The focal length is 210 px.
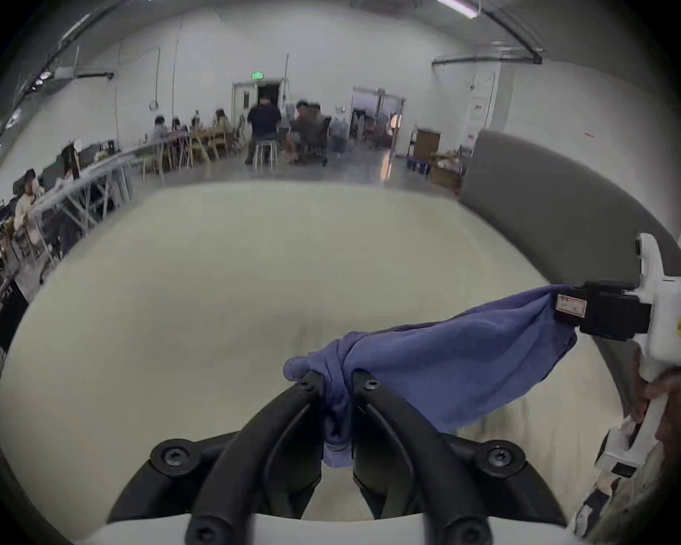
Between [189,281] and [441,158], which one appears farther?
[441,158]

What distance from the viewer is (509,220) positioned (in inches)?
32.24

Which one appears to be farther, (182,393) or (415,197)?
(415,197)

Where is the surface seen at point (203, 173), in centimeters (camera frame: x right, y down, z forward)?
(-234.2, -173.4, 295.4)

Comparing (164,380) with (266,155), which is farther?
(266,155)

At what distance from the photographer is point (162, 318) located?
31.2 cm

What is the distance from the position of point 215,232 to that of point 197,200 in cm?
36.9

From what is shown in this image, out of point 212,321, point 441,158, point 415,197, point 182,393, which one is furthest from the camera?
point 441,158

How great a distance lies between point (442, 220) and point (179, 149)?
5.117m

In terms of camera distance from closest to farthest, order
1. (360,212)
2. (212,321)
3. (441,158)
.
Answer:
(212,321)
(360,212)
(441,158)

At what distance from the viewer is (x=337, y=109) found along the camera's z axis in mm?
5230

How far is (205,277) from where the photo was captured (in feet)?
1.360

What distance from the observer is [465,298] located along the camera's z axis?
0.467 m

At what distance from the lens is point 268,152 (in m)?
3.342

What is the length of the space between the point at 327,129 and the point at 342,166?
81.5 centimetres

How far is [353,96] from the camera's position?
5.065m

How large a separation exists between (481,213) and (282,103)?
6.381 meters

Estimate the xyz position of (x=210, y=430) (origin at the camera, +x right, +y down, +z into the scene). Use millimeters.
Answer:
(-169, 206, 194)

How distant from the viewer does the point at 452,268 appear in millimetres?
567

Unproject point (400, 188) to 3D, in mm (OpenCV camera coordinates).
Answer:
(982, -1368, 3229)

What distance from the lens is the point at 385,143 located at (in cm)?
624.4

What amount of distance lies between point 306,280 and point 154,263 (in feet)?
1.377

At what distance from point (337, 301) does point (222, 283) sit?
247 mm
